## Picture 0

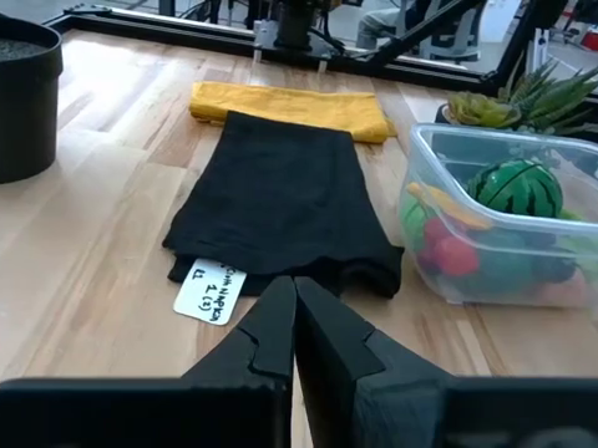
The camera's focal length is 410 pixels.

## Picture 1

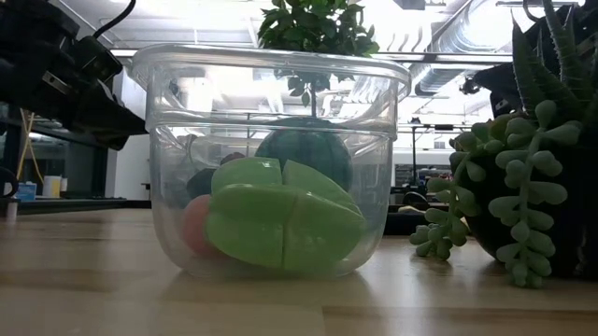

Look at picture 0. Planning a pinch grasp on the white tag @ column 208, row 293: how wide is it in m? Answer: About 0.036 m
